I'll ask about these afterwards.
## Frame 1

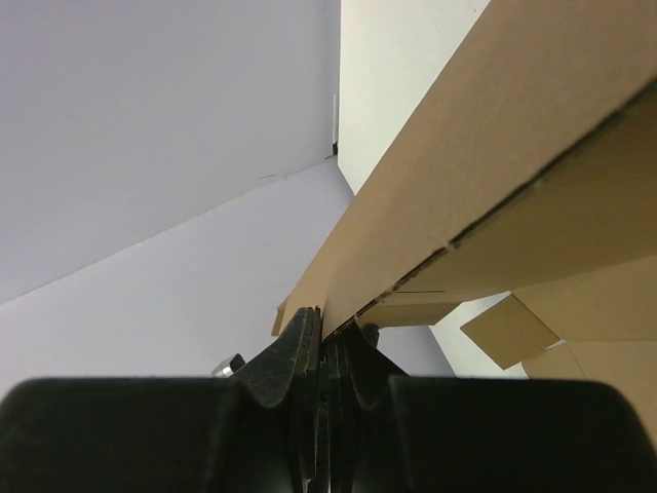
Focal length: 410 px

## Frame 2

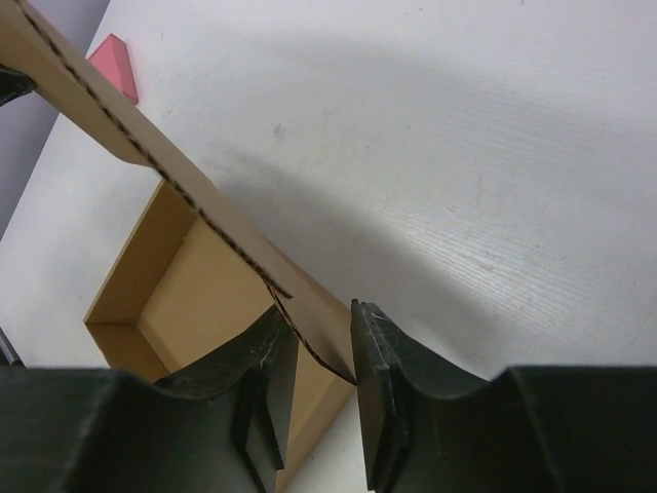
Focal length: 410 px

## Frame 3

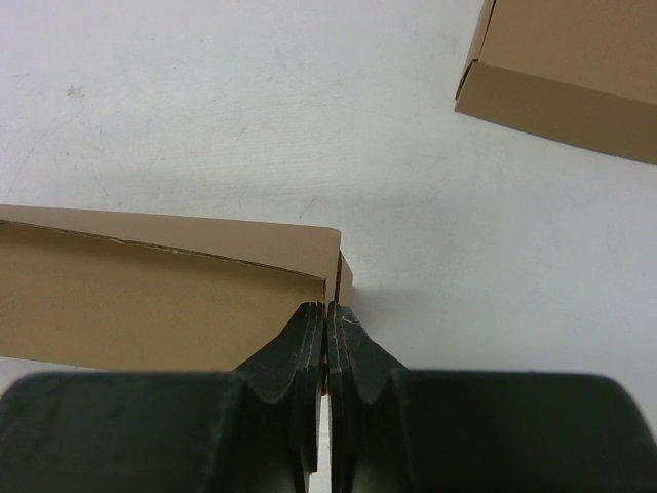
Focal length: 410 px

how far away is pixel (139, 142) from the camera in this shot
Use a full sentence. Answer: The distance from the camera to pixel (139, 142) is 15.4 inches.
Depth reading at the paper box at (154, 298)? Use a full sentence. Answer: Seen from the camera, the paper box at (154, 298) lies at a depth of 7.1 inches.
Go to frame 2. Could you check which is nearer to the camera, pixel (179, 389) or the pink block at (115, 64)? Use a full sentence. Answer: From the camera's viewpoint, the closer of pixel (179, 389) and the pink block at (115, 64) is pixel (179, 389).
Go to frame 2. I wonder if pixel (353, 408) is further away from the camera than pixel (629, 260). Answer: yes
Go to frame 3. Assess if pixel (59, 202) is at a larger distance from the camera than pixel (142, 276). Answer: yes
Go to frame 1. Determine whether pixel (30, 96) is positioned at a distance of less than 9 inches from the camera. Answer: no
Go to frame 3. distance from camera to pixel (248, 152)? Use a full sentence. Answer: The photo places pixel (248, 152) at a depth of 14.9 inches.
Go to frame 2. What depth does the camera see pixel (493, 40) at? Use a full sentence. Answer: The scene depth at pixel (493, 40) is 12.8 inches.
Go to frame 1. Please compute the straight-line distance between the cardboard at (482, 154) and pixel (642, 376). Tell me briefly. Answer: Straight-line distance, the cardboard at (482, 154) to pixel (642, 376): 11.9 inches.
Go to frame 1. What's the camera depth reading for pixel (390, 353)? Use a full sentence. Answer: The estimated depth of pixel (390, 353) from the camera is 33.0 inches.
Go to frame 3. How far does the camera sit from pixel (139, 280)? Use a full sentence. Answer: Pixel (139, 280) appears at a camera distance of 7.1 inches.
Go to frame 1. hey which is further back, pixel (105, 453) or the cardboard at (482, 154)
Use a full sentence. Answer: Between pixel (105, 453) and the cardboard at (482, 154), the more distant from the lens is the cardboard at (482, 154).
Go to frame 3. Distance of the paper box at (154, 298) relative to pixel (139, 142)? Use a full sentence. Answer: Taking depth into account, pixel (139, 142) and the paper box at (154, 298) are 10.5 inches apart.
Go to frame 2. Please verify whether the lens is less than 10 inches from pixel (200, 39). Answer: no
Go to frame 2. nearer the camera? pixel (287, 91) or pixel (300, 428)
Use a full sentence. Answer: Of pixel (287, 91) and pixel (300, 428), the one in front from the camera's view is pixel (300, 428).
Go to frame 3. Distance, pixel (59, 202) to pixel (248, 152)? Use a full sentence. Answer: The distance separating pixel (59, 202) and pixel (248, 152) is roughly 7.6 inches.
